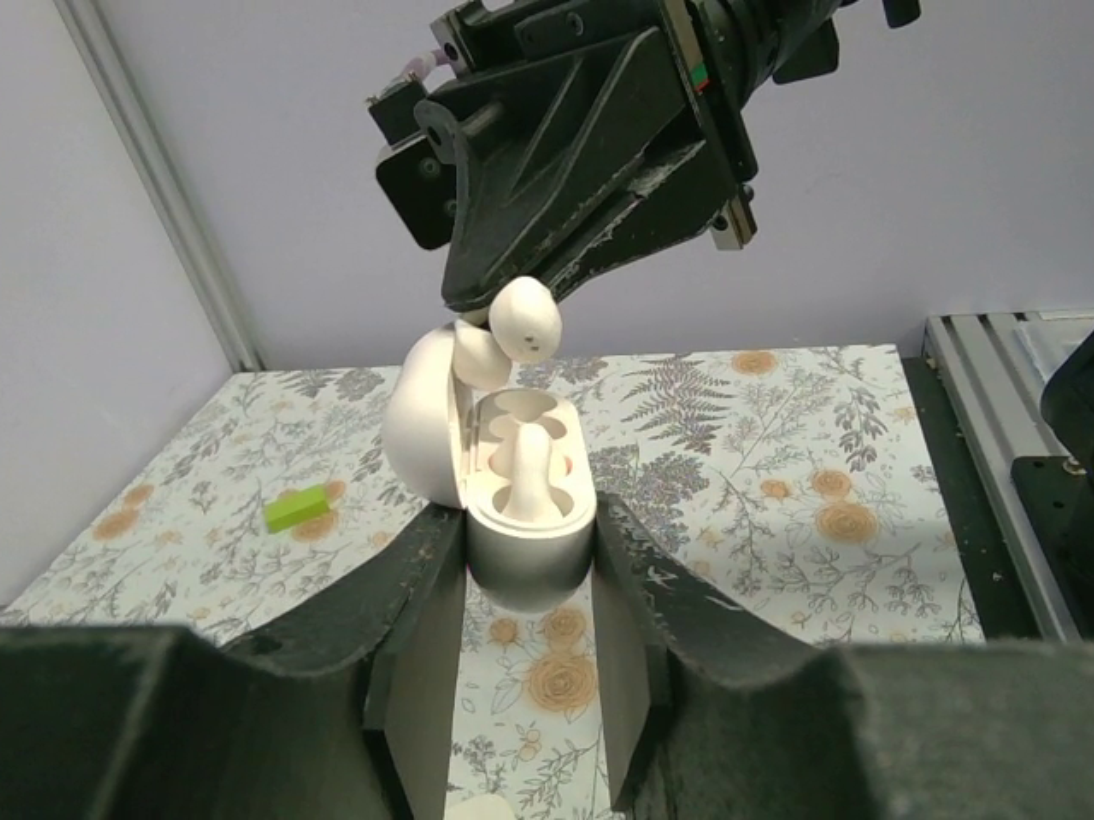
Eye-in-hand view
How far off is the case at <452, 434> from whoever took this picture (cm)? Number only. 12.9
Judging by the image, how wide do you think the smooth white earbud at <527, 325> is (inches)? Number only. 0.5
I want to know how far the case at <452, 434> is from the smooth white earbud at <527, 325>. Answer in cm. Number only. 2.9
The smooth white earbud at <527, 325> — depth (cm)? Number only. 14.4
